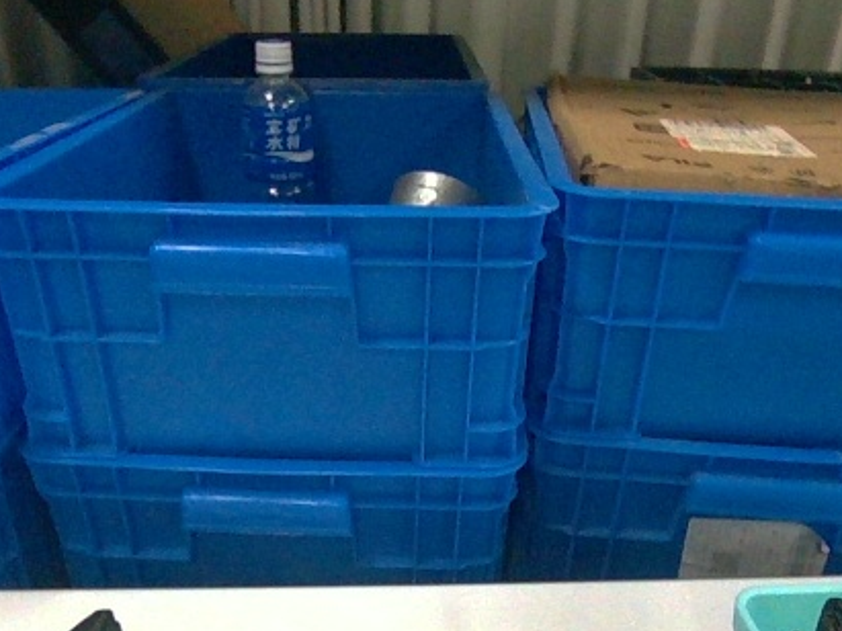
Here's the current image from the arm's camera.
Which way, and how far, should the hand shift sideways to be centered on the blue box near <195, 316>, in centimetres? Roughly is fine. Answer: left 12 centimetres
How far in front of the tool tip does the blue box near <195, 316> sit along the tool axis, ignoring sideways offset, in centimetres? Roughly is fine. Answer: about 35 centimetres
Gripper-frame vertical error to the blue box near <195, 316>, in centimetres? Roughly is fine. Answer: down 11 centimetres
